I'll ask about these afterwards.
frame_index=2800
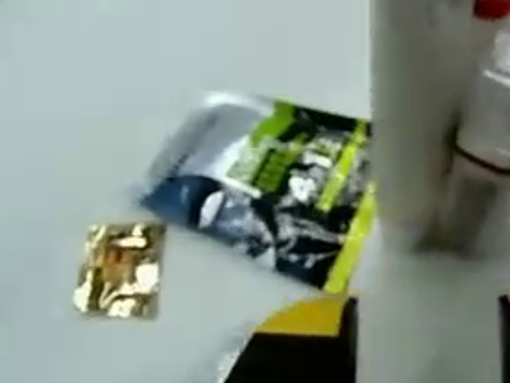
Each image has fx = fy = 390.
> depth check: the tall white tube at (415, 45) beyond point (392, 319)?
no
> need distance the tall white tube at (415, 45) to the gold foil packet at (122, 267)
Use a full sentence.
The Euclidean distance from the tall white tube at (415, 45) to the gold foil packet at (122, 267) measures 21.6 cm.
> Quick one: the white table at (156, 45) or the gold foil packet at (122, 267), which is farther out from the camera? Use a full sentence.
In this photo, of the gold foil packet at (122, 267) and the white table at (156, 45), the more distant one is the white table.
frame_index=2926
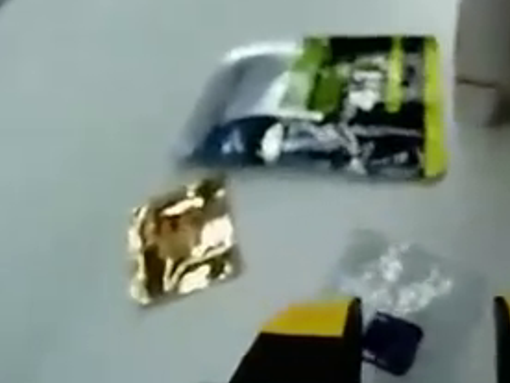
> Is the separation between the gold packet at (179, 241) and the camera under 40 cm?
yes
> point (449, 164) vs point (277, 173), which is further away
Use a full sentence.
Between point (449, 164) and point (277, 173), the one lying at greater depth is point (277, 173).
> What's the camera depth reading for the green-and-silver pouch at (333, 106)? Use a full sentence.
Measured from the camera, the green-and-silver pouch at (333, 106) is 22.2 cm away.
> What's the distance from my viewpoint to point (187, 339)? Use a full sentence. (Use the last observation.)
The picture puts point (187, 339) at a depth of 17.6 cm.
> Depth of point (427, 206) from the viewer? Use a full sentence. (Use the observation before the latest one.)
The camera's distance to point (427, 206) comes out to 15.9 cm.
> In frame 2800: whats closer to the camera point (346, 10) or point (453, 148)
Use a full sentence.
Between point (346, 10) and point (453, 148), the one that comes first in depth is point (453, 148).
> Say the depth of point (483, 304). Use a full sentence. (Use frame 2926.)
The z-distance from the camera to point (483, 304) is 13.8 cm.
